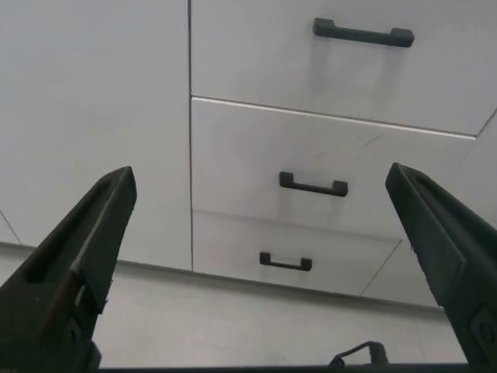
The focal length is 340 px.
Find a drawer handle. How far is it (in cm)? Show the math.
Pixel: (400, 38)
Edges: (313, 26), (413, 39)
Span in pixels = sqrt((413 - 313)**2 + (39 - 26)**2) = 101 px
Physical span ~ 10.6 cm
Depth = focal length * physical span / span in pixels = 340 * 10.6 / 101 = 35.7 cm
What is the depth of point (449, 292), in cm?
8.8
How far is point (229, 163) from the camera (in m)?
0.519
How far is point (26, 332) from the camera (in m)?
0.064
